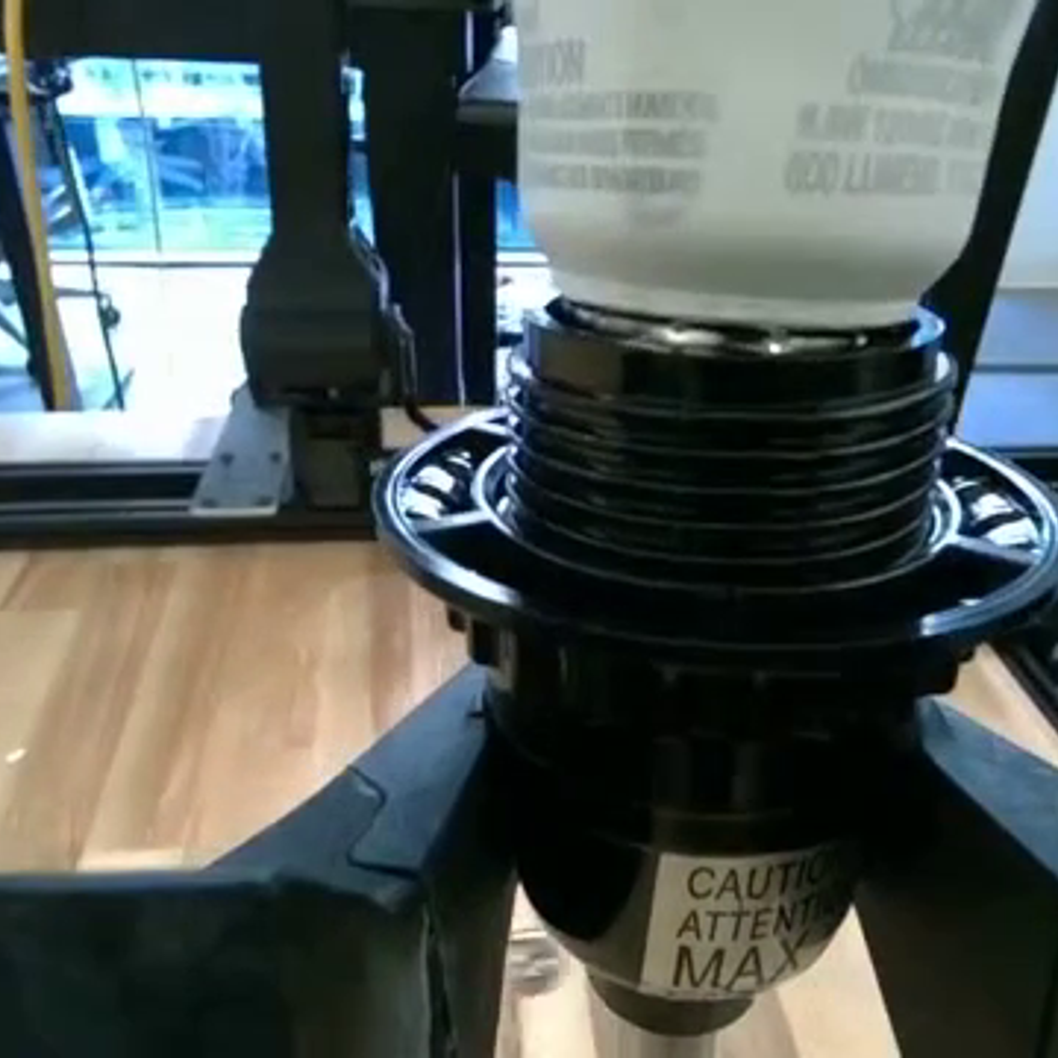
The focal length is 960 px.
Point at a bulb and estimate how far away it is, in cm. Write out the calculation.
Position in the image: (756, 136)
Endpoints: (521, 164), (983, 164)
Apparent size = 983 - 521 = 462 px
Actual size ≈ 3.4 cm
Distance = focal length × actual size / apparent size = 960 × 3.4 / 462 = 7.1 cm
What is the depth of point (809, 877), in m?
0.083
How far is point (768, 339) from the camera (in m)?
0.071
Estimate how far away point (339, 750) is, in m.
0.449
